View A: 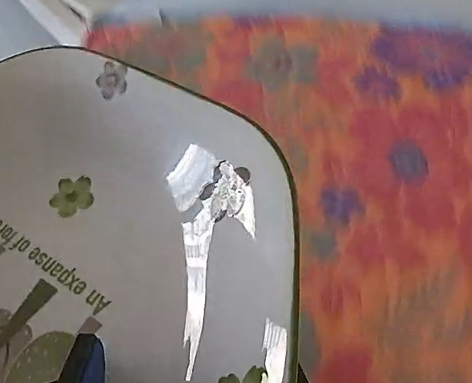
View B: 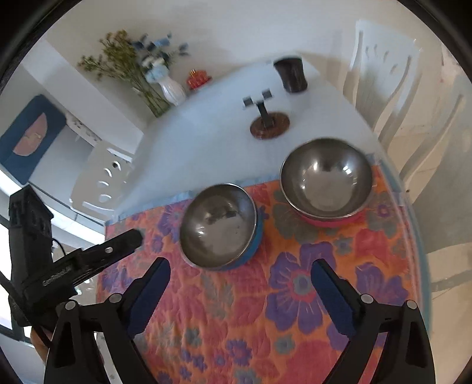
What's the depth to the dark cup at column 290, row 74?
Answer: 0.337m
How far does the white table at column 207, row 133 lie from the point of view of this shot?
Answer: 0.472m
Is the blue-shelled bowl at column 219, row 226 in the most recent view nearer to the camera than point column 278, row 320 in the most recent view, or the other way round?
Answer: Point column 278, row 320 in the most recent view
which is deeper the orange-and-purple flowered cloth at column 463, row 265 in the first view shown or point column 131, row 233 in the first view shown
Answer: The orange-and-purple flowered cloth at column 463, row 265 in the first view shown
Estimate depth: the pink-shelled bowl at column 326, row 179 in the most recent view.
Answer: 0.223m
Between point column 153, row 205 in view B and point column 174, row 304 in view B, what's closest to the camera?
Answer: Point column 174, row 304 in view B
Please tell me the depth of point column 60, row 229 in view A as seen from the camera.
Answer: 0.139m
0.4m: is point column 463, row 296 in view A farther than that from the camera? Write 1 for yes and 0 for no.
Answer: 0
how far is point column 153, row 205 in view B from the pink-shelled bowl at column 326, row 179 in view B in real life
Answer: 0.388m
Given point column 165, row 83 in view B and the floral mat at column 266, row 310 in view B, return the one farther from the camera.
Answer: Point column 165, row 83 in view B
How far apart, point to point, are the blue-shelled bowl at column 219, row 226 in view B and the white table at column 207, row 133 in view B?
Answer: 0.318m
